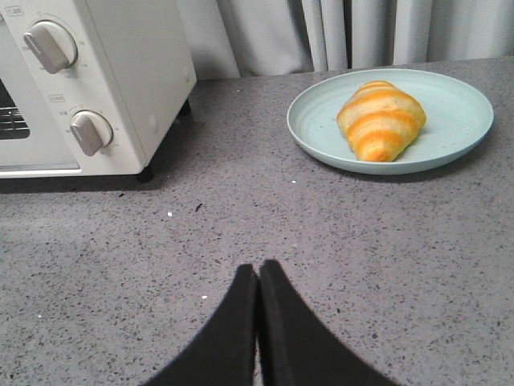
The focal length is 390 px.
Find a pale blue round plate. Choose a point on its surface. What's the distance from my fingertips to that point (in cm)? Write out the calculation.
Where the fingertips would meet: at (262, 291), depth ≈ 11.7 cm
Pale blue round plate: at (322, 133), depth ≈ 43.8 cm
Forward = object depth − fingertip depth = 43.8 − 11.7 = 32.1 cm
Right of the fingertips ≈ 6.9 cm
Down from the fingertips ≈ -8.9 cm
Distance = √(forward² + right² + down²) = √(32.1² + 6.9² + (-8.9)²) = 34.0 cm
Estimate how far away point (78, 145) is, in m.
0.368
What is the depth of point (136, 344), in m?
0.264
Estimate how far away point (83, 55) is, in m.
0.310
